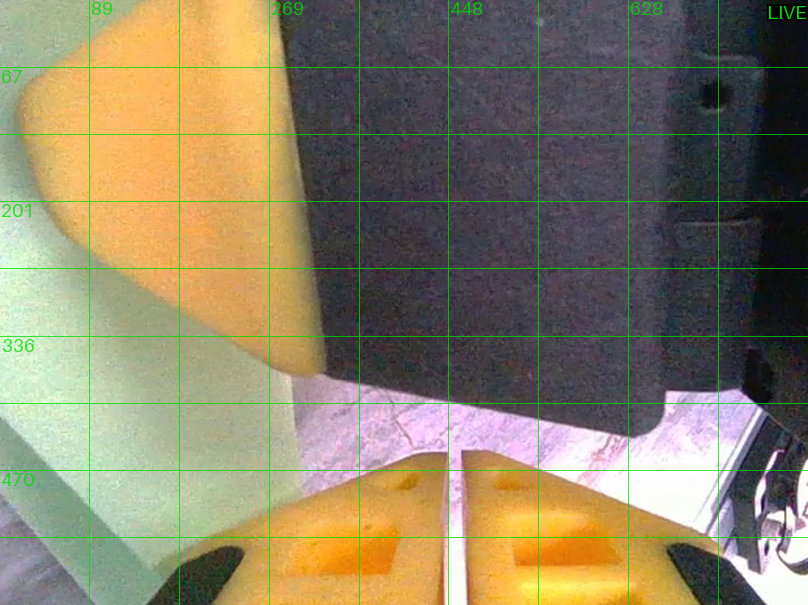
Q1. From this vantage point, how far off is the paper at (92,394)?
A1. 8.0 centimeters

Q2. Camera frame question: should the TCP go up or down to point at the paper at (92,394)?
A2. Up

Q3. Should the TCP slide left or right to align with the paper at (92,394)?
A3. Left

